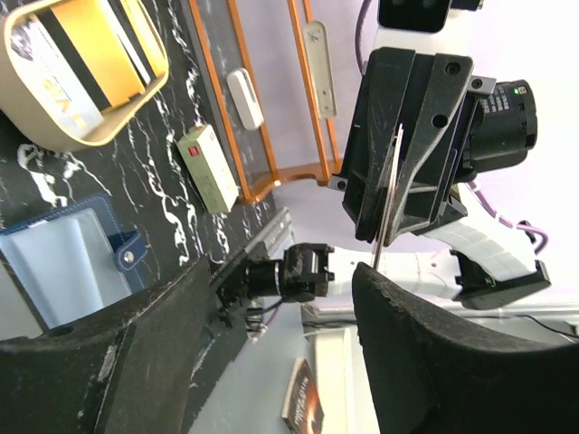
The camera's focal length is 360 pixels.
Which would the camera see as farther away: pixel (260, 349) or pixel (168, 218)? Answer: pixel (260, 349)
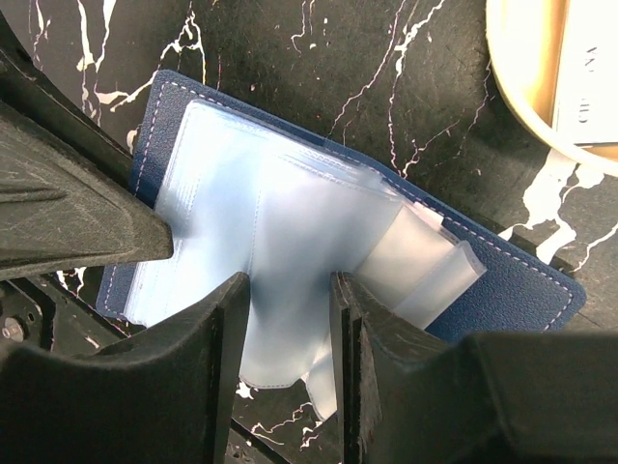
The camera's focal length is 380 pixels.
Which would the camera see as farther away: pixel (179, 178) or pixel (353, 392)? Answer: pixel (179, 178)
